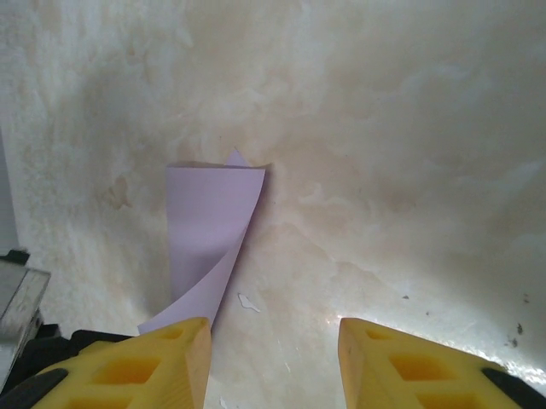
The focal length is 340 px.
What depth would a depth sensor at the camera report for the spot at (x=321, y=273)? No need to be exact.
14 cm
Tell me if the spot at (x=428, y=233) is farther away than the spot at (x=304, y=67).
no
the depth at the spot at (x=246, y=329)? No need to be exact.
18 cm
